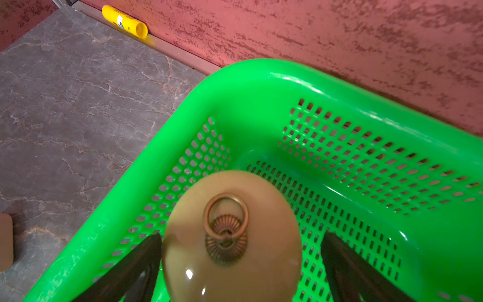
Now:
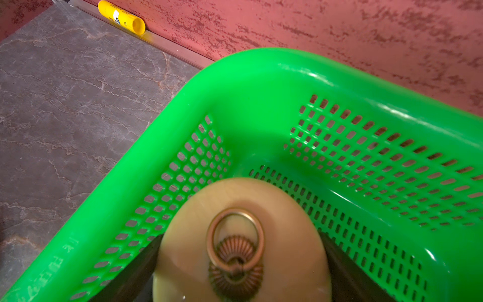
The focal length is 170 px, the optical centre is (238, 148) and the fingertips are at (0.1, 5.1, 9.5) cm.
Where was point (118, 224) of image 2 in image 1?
[138, 208]
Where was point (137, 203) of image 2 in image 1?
[153, 191]
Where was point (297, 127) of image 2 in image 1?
[288, 126]
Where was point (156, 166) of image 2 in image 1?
[168, 161]
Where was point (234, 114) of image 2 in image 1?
[234, 116]
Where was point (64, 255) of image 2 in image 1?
[99, 231]
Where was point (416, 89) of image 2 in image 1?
[393, 92]
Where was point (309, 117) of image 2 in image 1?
[298, 118]
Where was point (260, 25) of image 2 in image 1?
[256, 33]
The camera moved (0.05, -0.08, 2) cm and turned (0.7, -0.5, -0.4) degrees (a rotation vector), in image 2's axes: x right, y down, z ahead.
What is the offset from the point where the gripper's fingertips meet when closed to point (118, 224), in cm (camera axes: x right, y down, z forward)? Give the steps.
Match in image 1: (138, 208)
Lens distortion: small
With the camera's turn undone = (138, 208) rotated by (-0.7, 0.5, 0.4) degrees = (139, 209)
Shift in x = 139 - 118 = 21 px
Pixels from centre = 139 - 238 = -99 px
Depth = (focal length × move right - pixels from centre × move ahead) / shift = (170 × 0.05 - (-99) × 2) / 21 = (8.5 - (-198)) / 21 = 206.5 / 21 = 9.8 cm
Right of the camera ≈ -7.0 cm
Down from the camera ≈ 4.1 cm
From the fingertips = (right, down, depth) - fingertips = (-7.0, 4.1, 9.8) - (0.1, 5.1, 9.5) = (-7.1, -1.0, 0.3) cm
If I closed now, would that point be between the fingertips? no
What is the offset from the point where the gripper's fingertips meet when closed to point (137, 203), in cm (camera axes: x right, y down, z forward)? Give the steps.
Match in image 1: (153, 191)
Lens distortion: small
With the camera's turn undone = (153, 191) rotated by (-0.7, 0.5, 0.4) degrees = (154, 192)
Shift in x = 154 - 137 = 17 px
Pixels from centre = 154 - 238 = -84 px
Depth = (focal length × move right - pixels from centre × move ahead) / shift = (170 × 0.05 - (-84) × 2) / 17 = (8.5 - (-168)) / 17 = 176.5 / 17 = 10.4 cm
Right of the camera ≈ -6.2 cm
Down from the camera ≈ 3.1 cm
From the fingertips = (right, down, depth) - fingertips = (-6.2, 3.1, 10.4) - (0.1, 5.1, 9.5) = (-6.3, -2.0, 0.9) cm
If I closed now, would that point be between the fingertips? no
